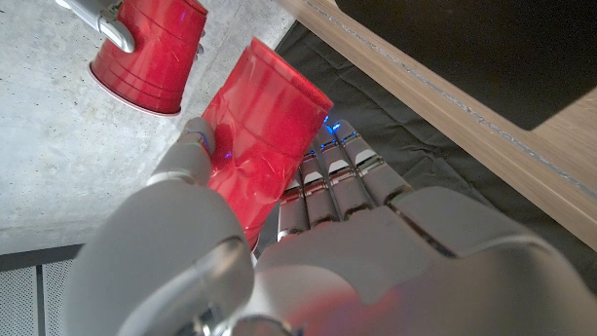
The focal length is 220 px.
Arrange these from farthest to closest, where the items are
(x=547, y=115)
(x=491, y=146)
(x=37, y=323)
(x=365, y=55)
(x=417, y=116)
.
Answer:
1. (x=37, y=323)
2. (x=417, y=116)
3. (x=365, y=55)
4. (x=491, y=146)
5. (x=547, y=115)

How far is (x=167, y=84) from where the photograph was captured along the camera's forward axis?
0.247 m

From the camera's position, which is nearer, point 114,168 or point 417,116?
point 417,116

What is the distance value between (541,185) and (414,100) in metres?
0.296

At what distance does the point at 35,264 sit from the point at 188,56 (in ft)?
4.906

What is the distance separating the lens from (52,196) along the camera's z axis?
0.919 m

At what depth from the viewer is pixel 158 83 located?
0.785 feet

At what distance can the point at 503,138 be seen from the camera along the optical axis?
0.373 metres

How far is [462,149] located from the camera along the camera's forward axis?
61.9cm

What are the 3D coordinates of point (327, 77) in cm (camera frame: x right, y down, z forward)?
(11.2, -32.4, 85.3)

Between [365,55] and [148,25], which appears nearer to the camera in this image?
[148,25]

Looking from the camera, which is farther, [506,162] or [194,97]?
[194,97]

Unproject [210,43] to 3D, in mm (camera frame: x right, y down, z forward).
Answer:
(-371, -482, 909)

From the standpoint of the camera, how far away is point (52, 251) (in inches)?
42.46

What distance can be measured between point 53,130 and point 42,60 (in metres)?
0.248

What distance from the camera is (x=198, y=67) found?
943mm

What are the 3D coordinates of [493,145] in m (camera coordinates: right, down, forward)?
(0.375, -0.039, 0.430)

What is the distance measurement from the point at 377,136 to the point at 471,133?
0.960 feet

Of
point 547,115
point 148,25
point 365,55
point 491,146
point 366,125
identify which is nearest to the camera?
point 547,115

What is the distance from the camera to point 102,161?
0.954m

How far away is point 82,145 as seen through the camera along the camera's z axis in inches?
34.00

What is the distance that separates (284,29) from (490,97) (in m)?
1.082

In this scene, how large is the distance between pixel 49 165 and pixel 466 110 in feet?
4.485
